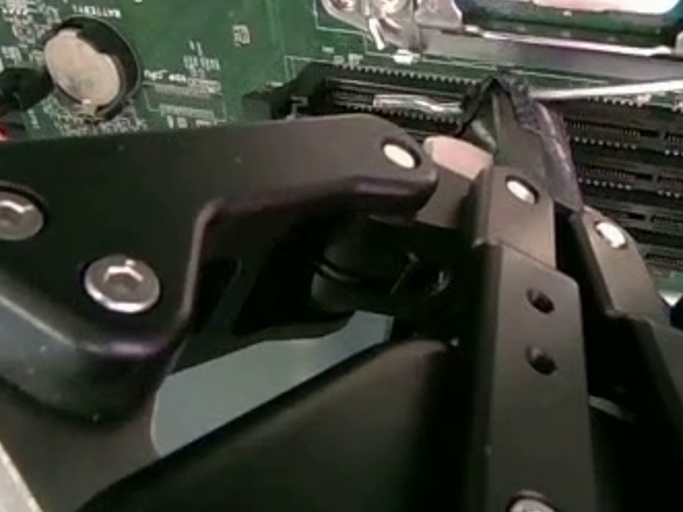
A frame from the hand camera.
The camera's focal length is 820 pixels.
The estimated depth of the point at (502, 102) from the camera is 14.6 centimetres.
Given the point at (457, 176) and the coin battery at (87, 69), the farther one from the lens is the coin battery at (87, 69).
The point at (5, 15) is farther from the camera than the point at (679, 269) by 3.2 centimetres.
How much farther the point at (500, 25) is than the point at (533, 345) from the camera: 6.5 centimetres.
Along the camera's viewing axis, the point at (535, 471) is 7.0 centimetres out.
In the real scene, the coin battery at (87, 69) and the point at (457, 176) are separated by 11.4 centimetres, point to point.
